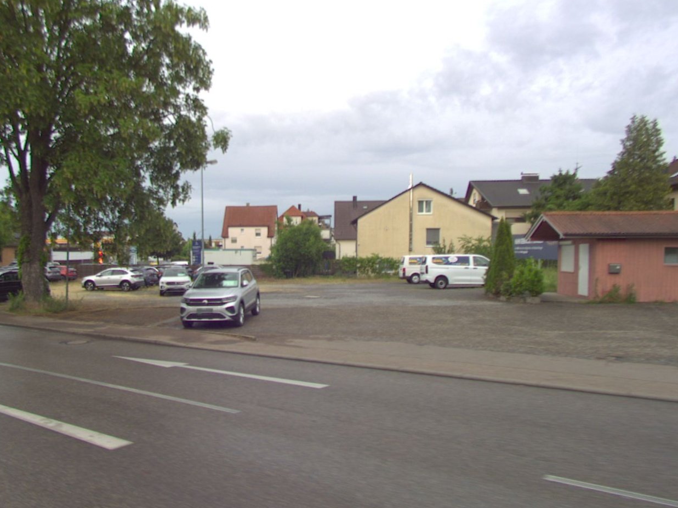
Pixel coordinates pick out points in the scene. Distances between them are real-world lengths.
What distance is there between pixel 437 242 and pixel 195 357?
42922mm

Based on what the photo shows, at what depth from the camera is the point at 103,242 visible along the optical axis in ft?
76.2

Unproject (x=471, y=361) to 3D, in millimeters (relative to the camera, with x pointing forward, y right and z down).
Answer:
(9251, 2113, 1711)

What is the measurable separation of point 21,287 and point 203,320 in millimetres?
9595

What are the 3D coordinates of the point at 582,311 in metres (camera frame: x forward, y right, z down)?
(17.93, 7.34, 1.75)

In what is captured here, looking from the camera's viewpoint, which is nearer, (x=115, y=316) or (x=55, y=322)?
(x=55, y=322)

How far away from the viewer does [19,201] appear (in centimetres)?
2121

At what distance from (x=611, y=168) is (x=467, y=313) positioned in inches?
1546

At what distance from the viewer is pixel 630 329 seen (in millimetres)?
13960

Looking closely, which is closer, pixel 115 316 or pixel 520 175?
pixel 115 316

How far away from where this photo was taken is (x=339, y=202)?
75.5 meters

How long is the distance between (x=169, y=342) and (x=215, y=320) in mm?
2913

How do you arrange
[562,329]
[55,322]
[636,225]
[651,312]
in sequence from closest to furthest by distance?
[562,329] < [55,322] < [651,312] < [636,225]

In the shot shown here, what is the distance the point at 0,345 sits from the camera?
1138cm

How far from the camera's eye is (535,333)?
13.5 metres

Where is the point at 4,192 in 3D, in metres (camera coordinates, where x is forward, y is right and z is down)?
(20.36, -13.38, -2.44)

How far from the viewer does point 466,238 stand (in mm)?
51004

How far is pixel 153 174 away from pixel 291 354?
1399cm

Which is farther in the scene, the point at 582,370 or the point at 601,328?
the point at 601,328

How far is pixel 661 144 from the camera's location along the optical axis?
162 feet

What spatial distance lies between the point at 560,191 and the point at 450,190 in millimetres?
13481

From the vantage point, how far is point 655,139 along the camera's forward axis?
4911 cm

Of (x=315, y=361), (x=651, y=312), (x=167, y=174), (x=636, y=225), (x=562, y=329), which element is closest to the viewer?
(x=315, y=361)
